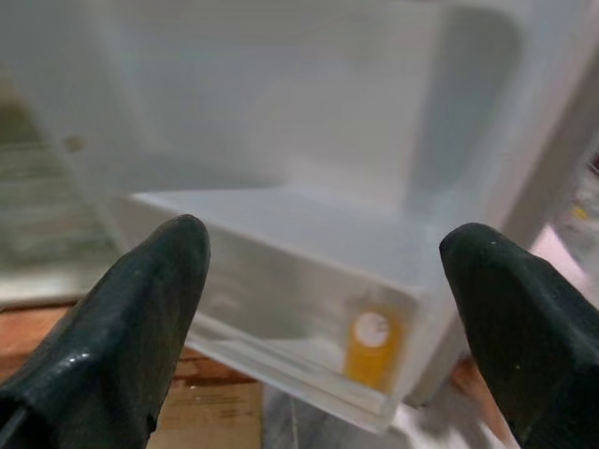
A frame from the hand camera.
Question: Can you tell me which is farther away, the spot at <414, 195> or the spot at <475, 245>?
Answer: the spot at <414, 195>

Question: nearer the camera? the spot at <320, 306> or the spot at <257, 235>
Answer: the spot at <257, 235>

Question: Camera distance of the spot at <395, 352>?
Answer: 43.8 cm

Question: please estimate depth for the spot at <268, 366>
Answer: 55.6 cm

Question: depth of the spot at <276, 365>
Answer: 54.9 cm

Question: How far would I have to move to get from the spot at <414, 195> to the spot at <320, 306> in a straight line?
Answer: 25.0 cm

